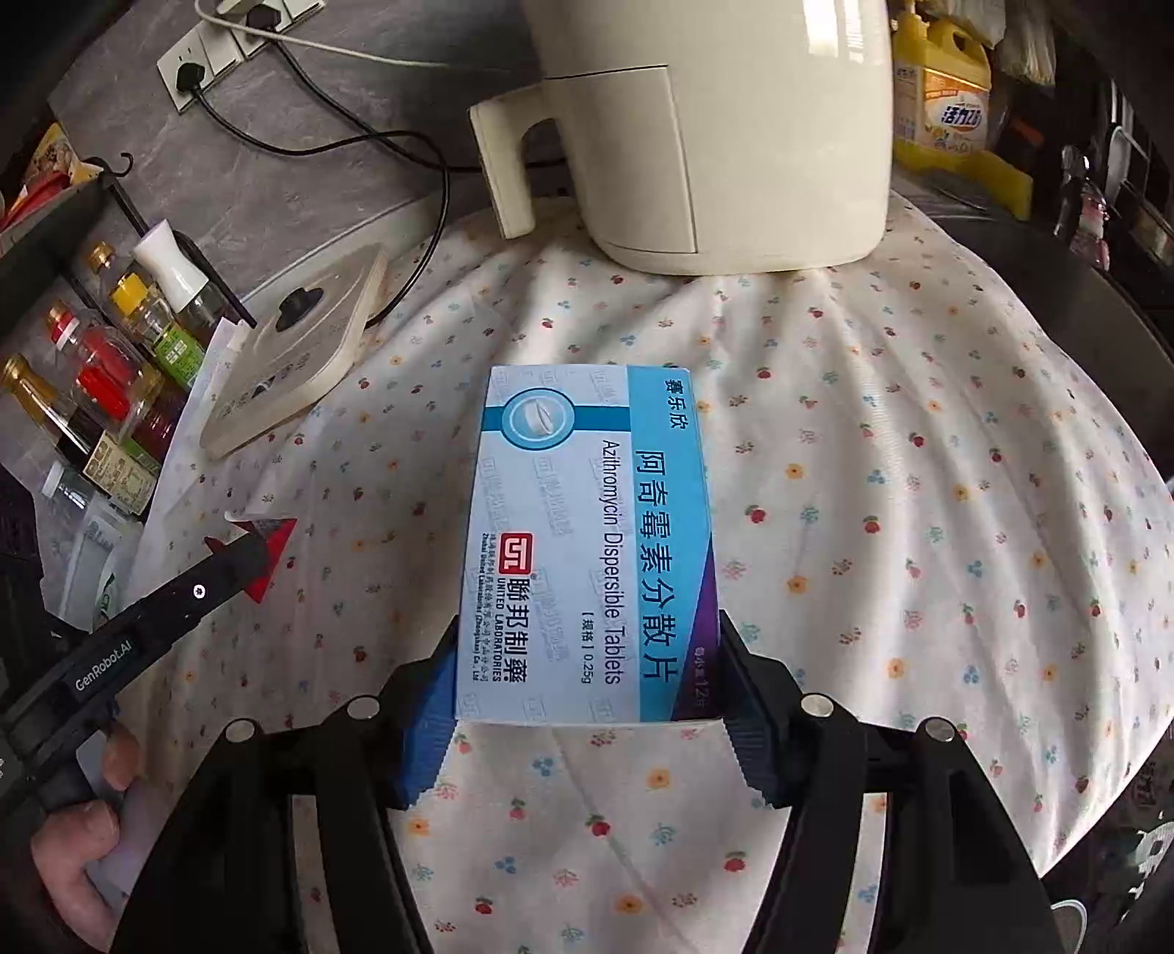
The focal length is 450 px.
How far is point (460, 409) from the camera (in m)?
0.228
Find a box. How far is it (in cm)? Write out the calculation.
Position in the image: (588, 591)
Endpoints: (467, 542), (712, 549)
Apparent size = √((712 - 467)² + (549 - 542)²) = 245 px
Physical size ≈ 6.3 cm
Distance = focal length × physical size / apparent size = 450 × 6.3 / 245 = 11.6 cm
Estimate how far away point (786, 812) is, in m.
0.107
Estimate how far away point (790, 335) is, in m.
0.199
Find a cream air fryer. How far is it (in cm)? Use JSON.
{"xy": [727, 137], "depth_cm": 14.8}
